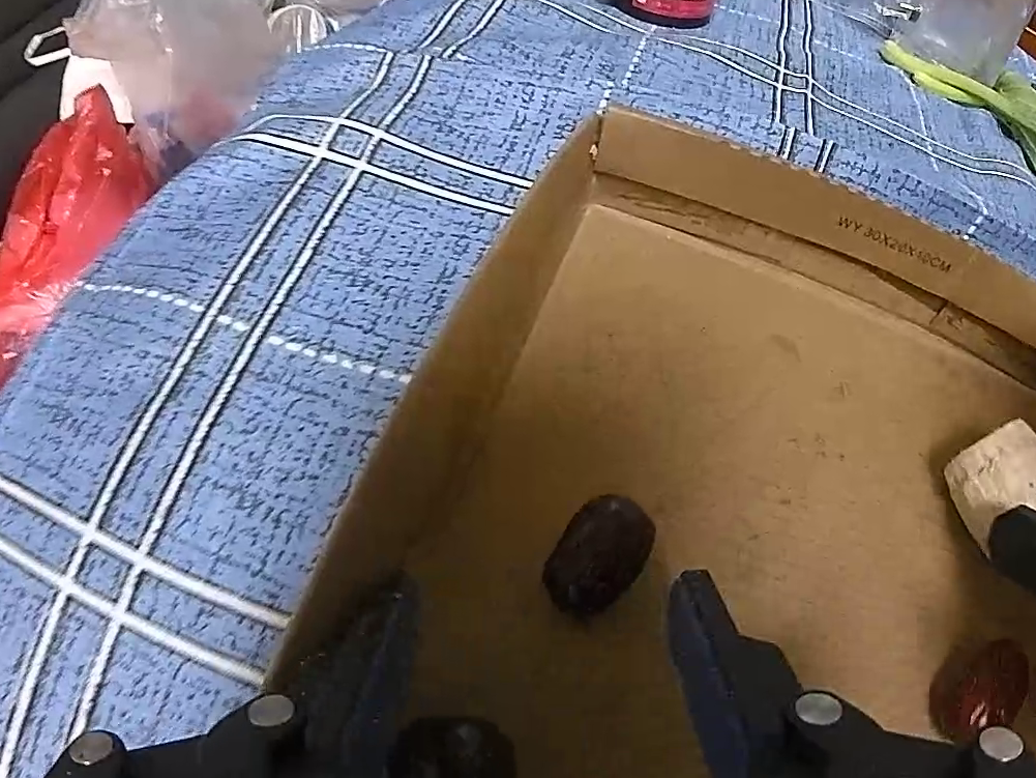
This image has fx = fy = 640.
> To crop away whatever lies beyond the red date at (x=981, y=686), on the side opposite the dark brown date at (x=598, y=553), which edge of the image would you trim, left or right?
right
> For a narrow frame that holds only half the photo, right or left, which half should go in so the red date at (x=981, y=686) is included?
right
